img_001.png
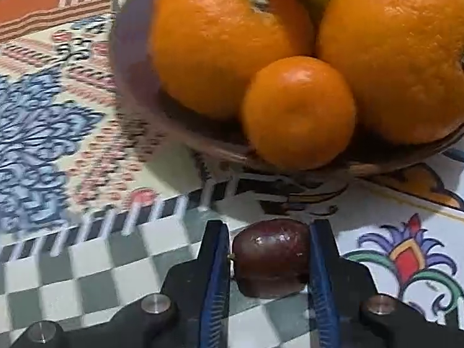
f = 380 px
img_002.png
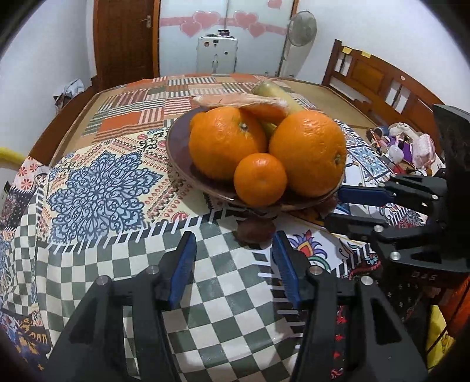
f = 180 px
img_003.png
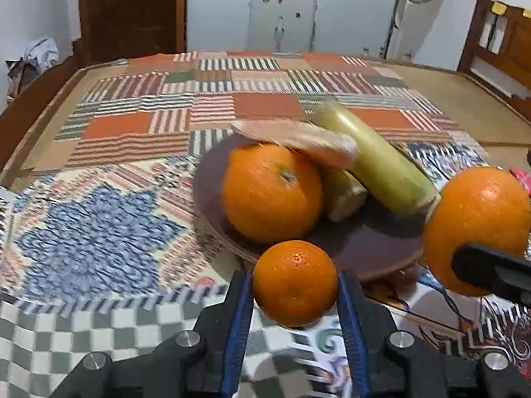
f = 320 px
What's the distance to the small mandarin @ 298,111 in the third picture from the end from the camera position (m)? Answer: Roughly 0.105 m.
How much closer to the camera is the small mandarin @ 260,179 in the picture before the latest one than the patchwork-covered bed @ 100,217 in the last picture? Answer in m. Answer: 0.118 m.
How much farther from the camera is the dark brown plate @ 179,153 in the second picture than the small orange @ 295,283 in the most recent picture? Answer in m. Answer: 0.049 m.
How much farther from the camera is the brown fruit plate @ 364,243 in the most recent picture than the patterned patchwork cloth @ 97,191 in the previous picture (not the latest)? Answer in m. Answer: 0.072 m.
